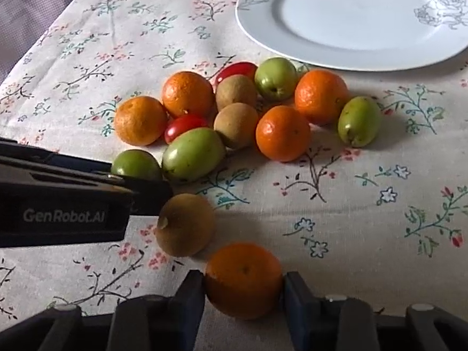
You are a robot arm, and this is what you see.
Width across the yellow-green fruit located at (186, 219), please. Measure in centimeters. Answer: 2.7
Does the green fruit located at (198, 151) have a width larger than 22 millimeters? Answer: Yes
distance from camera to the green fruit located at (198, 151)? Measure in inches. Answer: 8.3
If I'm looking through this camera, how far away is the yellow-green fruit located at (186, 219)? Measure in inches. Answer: 7.1
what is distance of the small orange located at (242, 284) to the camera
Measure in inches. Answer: 5.3
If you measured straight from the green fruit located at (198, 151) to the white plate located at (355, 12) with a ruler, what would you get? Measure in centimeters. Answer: 19.4
